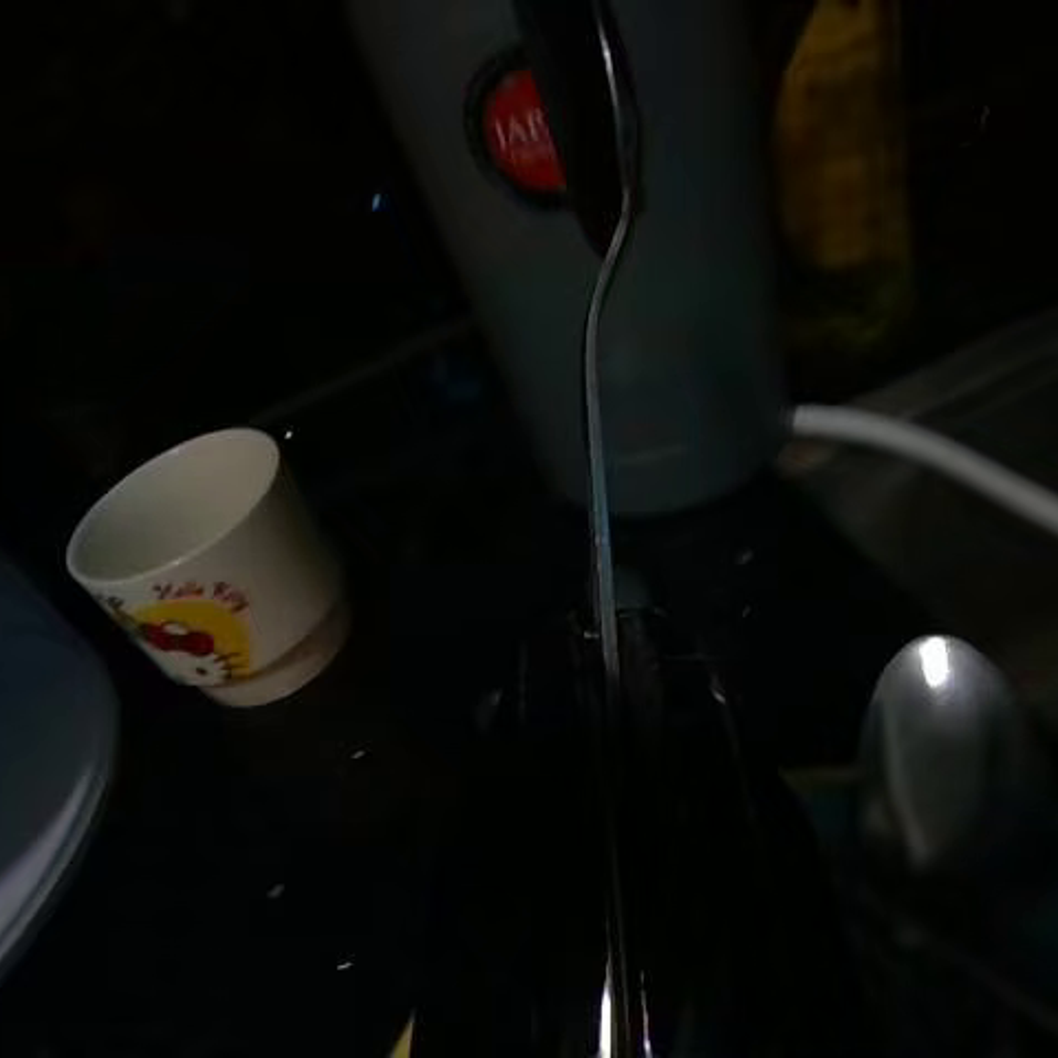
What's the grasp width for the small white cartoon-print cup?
75 mm
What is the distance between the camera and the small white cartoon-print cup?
299 mm
